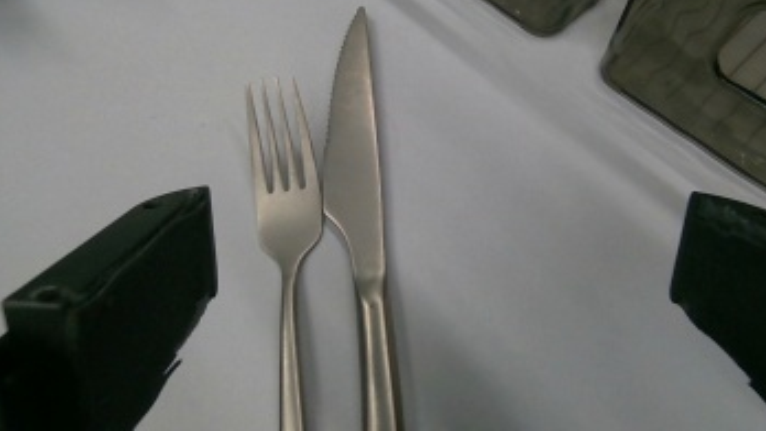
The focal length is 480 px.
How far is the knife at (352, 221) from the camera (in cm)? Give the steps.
Real size ~ 1.8 cm
Opposite edges: (332, 223), (382, 219)
Size in the image = sqrt((382 - 332)**2 + (223 - 219)**2) = 50 px
Distance = focal length * real size / size in the image = 480 * 1.8 / 50 = 17.3 cm
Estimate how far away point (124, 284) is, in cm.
6.1
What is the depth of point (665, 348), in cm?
14.0
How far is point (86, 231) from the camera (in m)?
0.174
